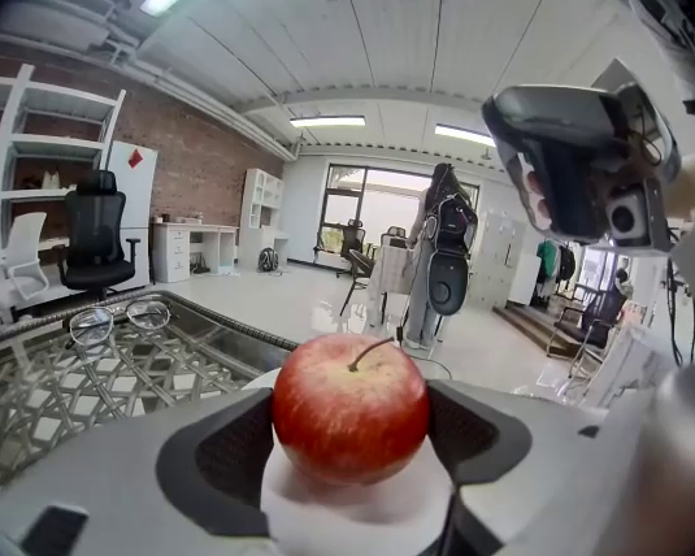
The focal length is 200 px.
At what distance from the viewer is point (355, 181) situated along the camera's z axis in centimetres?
378.3

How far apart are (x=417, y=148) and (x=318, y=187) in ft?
6.599

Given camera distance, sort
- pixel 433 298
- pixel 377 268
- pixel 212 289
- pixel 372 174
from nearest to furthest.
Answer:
1. pixel 433 298
2. pixel 377 268
3. pixel 212 289
4. pixel 372 174

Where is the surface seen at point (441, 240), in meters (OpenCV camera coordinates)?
(0.597, -0.242, 1.191)

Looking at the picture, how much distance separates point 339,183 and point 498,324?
3.771 metres

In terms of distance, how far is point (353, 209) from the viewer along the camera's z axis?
387.9cm

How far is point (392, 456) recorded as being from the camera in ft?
0.229

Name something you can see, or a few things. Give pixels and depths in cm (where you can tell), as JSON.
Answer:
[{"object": "round red apple", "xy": [348, 392], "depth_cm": 7.8}, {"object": "white plate", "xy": [355, 526]}]

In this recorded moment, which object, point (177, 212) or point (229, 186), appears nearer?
point (177, 212)

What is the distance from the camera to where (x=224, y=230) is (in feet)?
7.923

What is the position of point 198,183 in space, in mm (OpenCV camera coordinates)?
(-2048, -1352, 2191)

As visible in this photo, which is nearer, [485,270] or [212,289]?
[212,289]

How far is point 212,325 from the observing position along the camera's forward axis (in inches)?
8.22

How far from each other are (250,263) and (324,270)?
142.6 cm

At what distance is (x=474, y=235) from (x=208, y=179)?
3.282 metres

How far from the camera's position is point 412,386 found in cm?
8.7

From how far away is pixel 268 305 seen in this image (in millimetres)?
1759

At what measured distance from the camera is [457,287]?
3.940 feet
